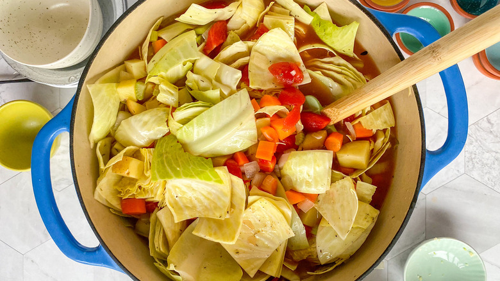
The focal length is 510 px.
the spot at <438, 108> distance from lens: 21 inches
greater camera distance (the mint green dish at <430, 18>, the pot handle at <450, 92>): the mint green dish
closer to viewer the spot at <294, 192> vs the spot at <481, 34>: the spot at <481, 34>
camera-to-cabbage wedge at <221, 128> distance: 16 inches
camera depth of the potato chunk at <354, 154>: 17 inches
